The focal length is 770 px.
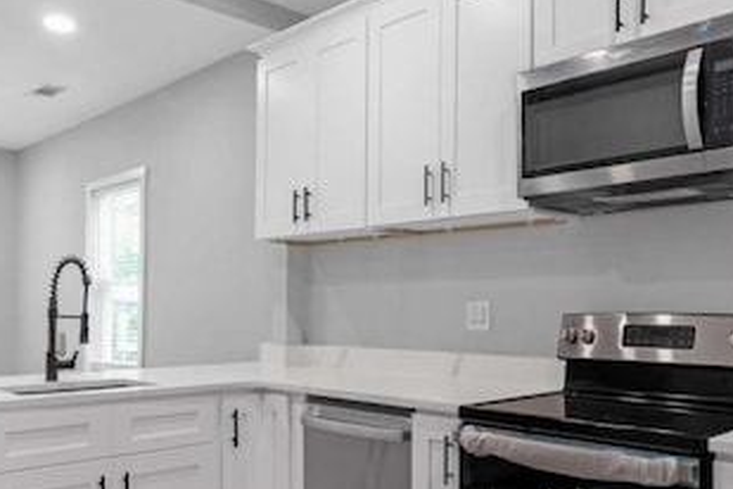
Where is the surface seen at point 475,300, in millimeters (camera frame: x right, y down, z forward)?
(459, 239, 3218)

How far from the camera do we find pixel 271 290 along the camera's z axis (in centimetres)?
412

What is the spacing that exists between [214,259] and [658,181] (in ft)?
9.76

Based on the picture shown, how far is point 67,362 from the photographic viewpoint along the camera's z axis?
9.86 feet

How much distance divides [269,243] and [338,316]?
575 mm

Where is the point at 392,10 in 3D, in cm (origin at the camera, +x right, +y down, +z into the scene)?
(11, -92, 316)

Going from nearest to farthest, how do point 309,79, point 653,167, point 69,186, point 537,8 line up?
point 653,167
point 537,8
point 309,79
point 69,186

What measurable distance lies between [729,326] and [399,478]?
3.73ft

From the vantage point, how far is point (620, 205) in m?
2.62

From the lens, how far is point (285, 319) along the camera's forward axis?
13.1 ft

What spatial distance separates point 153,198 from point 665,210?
3588 millimetres

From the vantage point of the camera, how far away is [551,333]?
115 inches

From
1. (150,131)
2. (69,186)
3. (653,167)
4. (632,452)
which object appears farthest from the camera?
(69,186)

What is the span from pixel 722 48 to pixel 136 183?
427cm

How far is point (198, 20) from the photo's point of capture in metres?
4.01

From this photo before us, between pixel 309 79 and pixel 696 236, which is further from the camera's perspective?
pixel 309 79

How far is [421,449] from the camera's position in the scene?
247 cm

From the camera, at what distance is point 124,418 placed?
275 cm

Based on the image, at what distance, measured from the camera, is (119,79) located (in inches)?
200

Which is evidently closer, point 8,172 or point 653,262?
point 653,262

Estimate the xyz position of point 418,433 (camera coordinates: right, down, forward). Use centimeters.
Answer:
(17, 62, 249)

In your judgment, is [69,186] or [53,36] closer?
[53,36]

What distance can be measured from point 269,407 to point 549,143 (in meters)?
1.51
